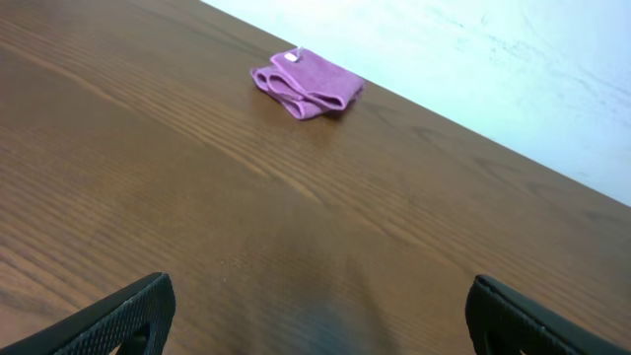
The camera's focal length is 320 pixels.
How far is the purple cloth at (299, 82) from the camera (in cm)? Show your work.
True size ≈ 11.9 cm
Edge pixels: (268, 66), (346, 107)
Apparent size = √((346 − 268)² + (107 − 66)²) = 88 px
Depth = focal length × true size ÷ apparent size = 320 × 11.9 ÷ 88 = 43.3 cm
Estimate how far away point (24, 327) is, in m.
0.181
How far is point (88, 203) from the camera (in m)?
0.247
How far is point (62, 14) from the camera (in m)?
0.424
